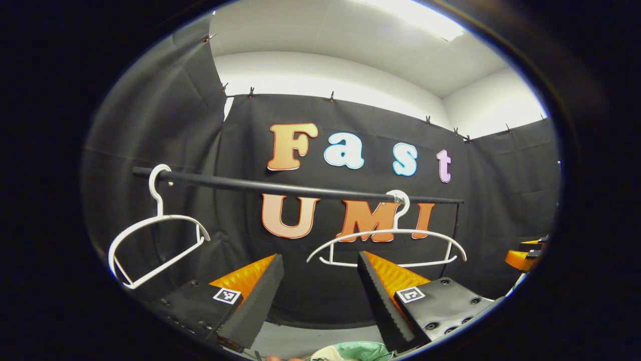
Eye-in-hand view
<question>The point at x=279, y=120 is it farther from camera than the point at x=212, y=192? Return a boolean.</question>
<answer>true</answer>
<question>The point at x=288, y=104 is it farther from camera than the point at x=305, y=278? Return a boolean.</question>
<answer>true</answer>
<question>The point at x=358, y=99 is it farther from camera than the point at x=325, y=157? Return a boolean.</question>
<answer>true</answer>
<question>Work out how far the point at x=422, y=139 is from the camera's viewpoint. (Unit: millimeters)</question>
<answer>roughly 925 millimetres</answer>
